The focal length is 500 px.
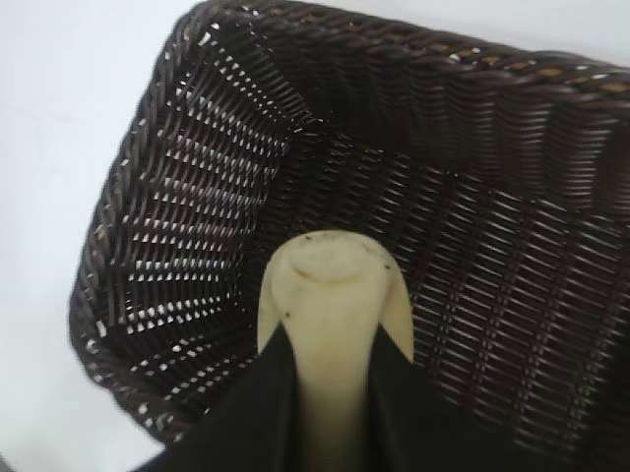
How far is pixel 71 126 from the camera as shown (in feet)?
1.110

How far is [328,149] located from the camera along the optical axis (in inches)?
11.03

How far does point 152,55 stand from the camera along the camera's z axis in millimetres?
333

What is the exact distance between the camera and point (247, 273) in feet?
0.908

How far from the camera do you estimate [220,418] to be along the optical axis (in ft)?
0.253

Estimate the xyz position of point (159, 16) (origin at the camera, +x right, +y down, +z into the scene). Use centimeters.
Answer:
(-10.5, -13.8, 33.7)

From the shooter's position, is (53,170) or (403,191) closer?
(403,191)

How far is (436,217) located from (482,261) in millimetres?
31

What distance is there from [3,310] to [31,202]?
7.1 cm

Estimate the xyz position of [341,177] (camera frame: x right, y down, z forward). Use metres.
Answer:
(0.012, -0.026, 0.274)

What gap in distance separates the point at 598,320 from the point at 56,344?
294mm

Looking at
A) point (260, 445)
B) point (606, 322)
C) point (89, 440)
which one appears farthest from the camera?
point (89, 440)

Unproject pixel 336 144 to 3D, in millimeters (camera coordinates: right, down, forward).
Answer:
(10, -45, 280)

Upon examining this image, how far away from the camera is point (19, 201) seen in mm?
337

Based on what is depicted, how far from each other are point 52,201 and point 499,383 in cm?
28.6

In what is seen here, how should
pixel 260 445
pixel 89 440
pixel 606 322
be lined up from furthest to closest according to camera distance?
pixel 89 440, pixel 606 322, pixel 260 445

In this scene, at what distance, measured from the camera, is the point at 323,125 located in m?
0.283

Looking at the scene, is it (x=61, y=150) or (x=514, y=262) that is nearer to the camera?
(x=514, y=262)

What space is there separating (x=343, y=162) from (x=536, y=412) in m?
0.152

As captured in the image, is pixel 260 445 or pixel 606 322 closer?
pixel 260 445

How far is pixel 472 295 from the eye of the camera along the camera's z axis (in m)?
0.242

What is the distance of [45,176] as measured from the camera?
0.335 metres

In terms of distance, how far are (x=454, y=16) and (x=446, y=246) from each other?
0.127m
